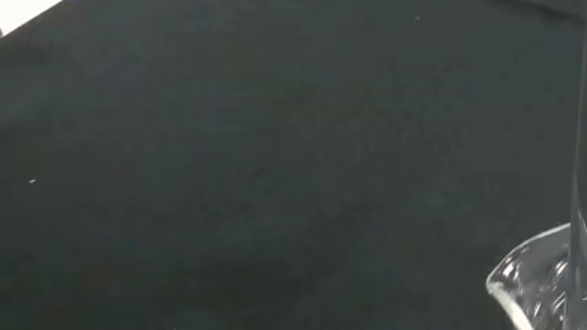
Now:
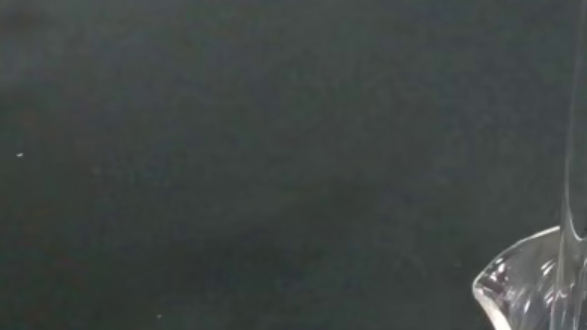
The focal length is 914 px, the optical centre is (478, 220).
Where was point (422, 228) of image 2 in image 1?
[423, 245]
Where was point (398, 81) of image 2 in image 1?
[394, 109]
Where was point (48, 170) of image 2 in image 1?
[59, 196]
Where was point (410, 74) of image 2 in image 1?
[406, 102]
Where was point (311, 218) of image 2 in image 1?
[316, 237]
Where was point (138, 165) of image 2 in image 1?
[147, 190]
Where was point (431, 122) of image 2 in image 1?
[428, 146]
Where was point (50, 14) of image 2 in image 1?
[54, 50]
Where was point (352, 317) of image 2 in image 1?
[359, 329]
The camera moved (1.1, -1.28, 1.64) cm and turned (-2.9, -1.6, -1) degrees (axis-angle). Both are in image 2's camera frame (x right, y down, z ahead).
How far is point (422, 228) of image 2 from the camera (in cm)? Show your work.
Match in image 1: (423, 245)
Lens distortion: small
With the camera's turn undone = (423, 245) rotated by (2.9, 1.6, 1) degrees = (449, 198)
Parallax in y = 198 − 228 = -30 px
Pixels from centre = 198 − 220 = -22 px
Depth = (focal length × move down − pixels from centre × move ahead) / parallax = (914 × (-1.28) − (-22) × 1.64) / (-30) = (-1169.92 − (-36.08)) / (-30) = -1133.84 / (-30) = 37.8 cm
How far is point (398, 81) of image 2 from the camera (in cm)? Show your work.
Match in image 1: (394, 109)
Lens distortion: small
With the camera's turn undone = (394, 109) rotated by (2.9, 1.6, 1) degrees = (422, 61)
Parallax in x = 422 − 398 = 24 px
Pixels from centre = 422 − 478 = -56 px
Depth = (focal length × move right − pixels from centre × move ahead) / parallax = (914 × 1.1 − (-56) × 1.64) / 24 = (1005.4 − (-91.84)) / 24 = 1097.24 / 24 = 45.7 cm
